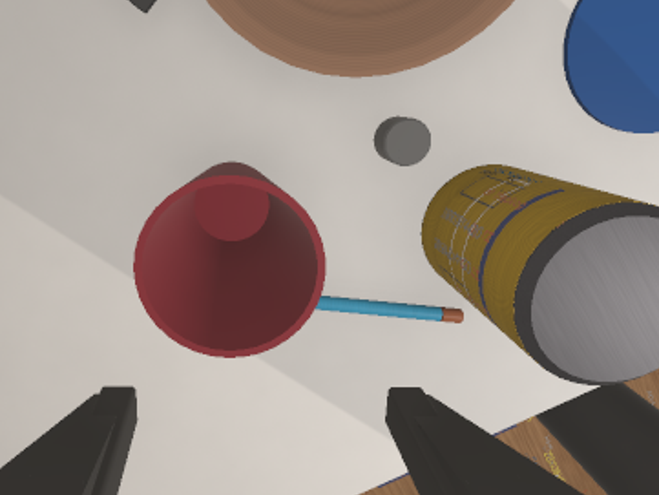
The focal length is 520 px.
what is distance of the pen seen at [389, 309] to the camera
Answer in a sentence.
By my estimate, the pen seen at [389, 309] is 31.7 centimeters from the camera.
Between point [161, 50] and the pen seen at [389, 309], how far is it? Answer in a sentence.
The distance separating the pen seen at [389, 309] and point [161, 50] is roughly 19.6 centimeters.
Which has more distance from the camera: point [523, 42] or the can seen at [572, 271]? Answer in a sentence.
Of the can seen at [572, 271] and point [523, 42], the more distant from the viewpoint is point [523, 42].
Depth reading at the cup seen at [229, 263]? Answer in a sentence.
The cup seen at [229, 263] is at a depth of 26.3 centimeters.
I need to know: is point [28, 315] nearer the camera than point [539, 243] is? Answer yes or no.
no
